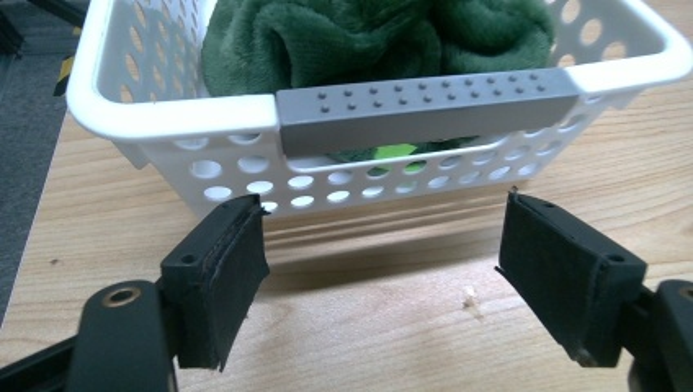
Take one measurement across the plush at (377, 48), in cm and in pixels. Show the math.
Actual size ≈ 15.9 cm
Edge pixels: (203, 48), (549, 48)
Size in pixels = 549 - 203 = 346 px
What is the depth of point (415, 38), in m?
0.141
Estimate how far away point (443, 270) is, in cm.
14.5
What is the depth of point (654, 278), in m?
0.148
